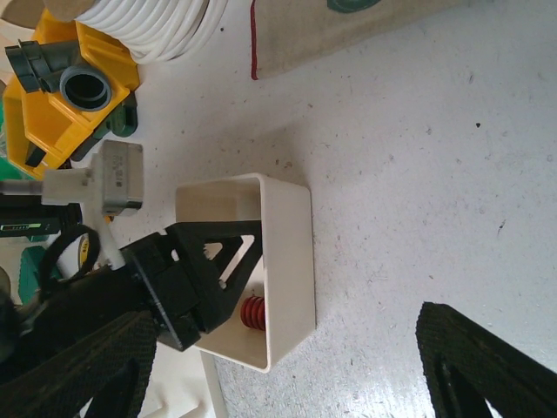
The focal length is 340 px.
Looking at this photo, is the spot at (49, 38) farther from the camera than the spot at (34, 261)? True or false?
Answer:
false
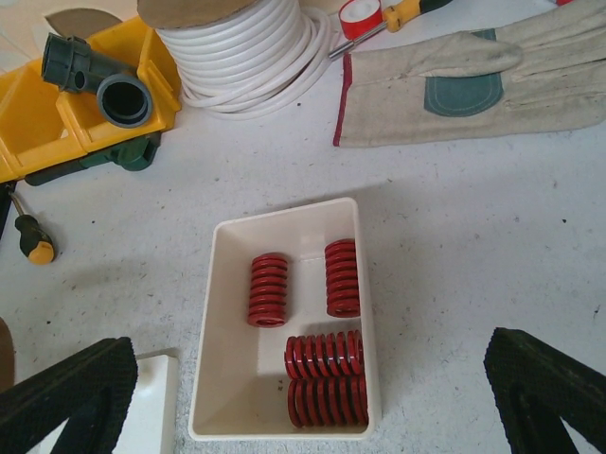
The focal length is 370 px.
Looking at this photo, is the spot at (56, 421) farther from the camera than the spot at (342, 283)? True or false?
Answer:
false
